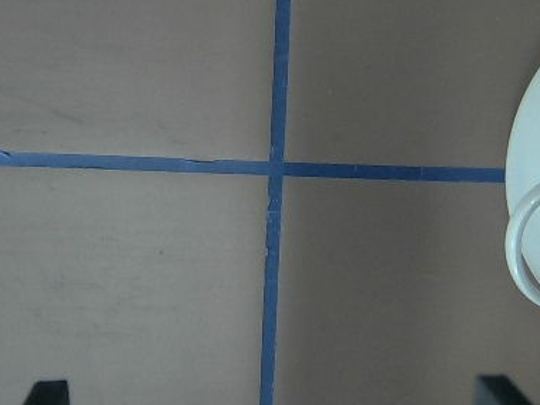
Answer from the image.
what is distance of the spot at pixel (322, 371) to the camera
A: 49.1 cm
B: 31.7 cm
C: 76.0 cm
D: 20.5 cm
A: 49.1 cm

Checking: how far is the spot at pixel (154, 6) from my camera right now?
A: 42.8 cm
B: 85.3 cm
A: 42.8 cm

Are the camera and the spot at pixel (215, 100) separated by more than 20 cm?
A: Yes
B: No
A: Yes

If I'm looking through this camera, how far away is the spot at pixel (264, 19)?
A: 20.9 cm
B: 43.1 cm
B: 43.1 cm

distance from camera to the spot at pixel (450, 293)?
A: 47.6 cm
B: 22.5 cm
A: 47.6 cm

The spot at pixel (215, 100) to the spot at pixel (264, 19), how far?
A: 6.3 cm
B: 3.3 cm
A: 6.3 cm

What is the distance between the camera and the spot at pixel (39, 350)?
A: 48.7 cm
B: 29.4 cm
A: 48.7 cm

